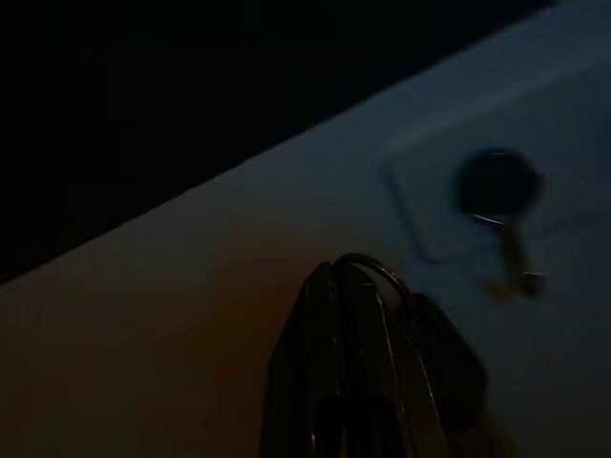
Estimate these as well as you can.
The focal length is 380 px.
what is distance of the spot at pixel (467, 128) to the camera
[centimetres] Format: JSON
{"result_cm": 12}
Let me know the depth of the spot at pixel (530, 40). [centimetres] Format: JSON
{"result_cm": 11}
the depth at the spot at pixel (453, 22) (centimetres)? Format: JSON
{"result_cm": 12}
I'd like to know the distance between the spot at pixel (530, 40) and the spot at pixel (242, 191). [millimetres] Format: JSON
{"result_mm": 104}
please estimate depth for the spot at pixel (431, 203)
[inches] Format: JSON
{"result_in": 5}
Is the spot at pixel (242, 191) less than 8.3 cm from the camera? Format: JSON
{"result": false}
